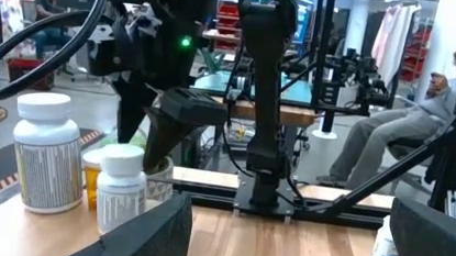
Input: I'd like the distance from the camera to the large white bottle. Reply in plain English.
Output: Depth: 39 cm.
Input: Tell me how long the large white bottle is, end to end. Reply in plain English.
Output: around 14 cm
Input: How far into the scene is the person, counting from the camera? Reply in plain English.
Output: I'd estimate 266 cm.
